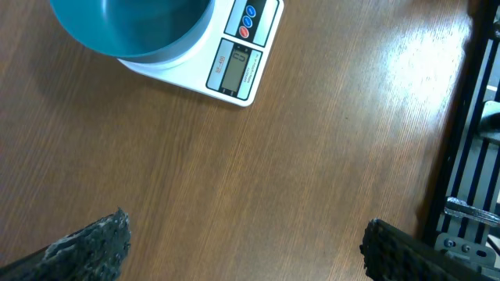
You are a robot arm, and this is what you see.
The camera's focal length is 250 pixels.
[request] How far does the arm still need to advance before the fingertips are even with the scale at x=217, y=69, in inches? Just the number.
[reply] 10.1
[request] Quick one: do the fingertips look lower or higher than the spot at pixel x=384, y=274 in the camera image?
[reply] higher
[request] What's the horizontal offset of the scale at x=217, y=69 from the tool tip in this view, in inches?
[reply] left by 1.6
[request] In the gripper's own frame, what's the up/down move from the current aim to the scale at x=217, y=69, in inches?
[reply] up by 0.5
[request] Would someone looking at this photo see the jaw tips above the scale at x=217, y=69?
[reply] no
